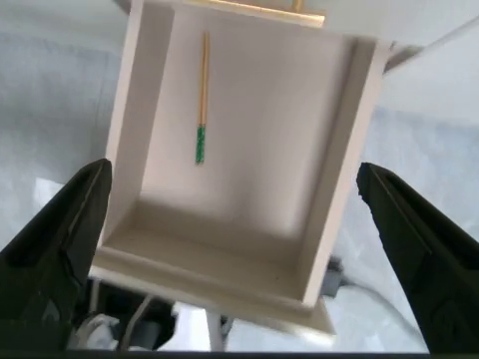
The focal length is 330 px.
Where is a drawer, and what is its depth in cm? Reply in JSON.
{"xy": [225, 289], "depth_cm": 48.6}
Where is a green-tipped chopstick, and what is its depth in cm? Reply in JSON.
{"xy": [204, 100], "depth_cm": 60.1}
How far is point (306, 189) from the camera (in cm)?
59.3
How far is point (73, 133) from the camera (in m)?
1.027
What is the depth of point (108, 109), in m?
0.986
